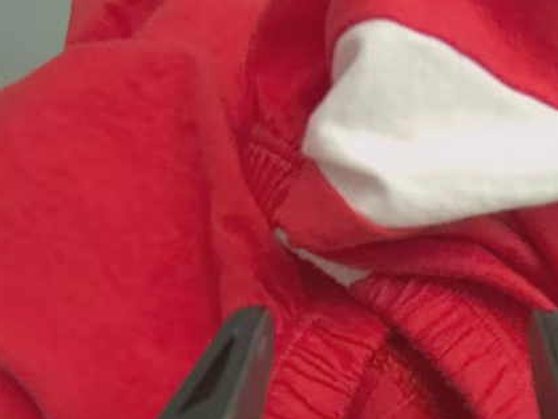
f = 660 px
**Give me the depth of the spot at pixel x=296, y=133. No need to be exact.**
14 centimeters.

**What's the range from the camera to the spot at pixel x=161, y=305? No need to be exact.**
About 13 centimeters from the camera.

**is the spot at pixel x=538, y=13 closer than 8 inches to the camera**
yes

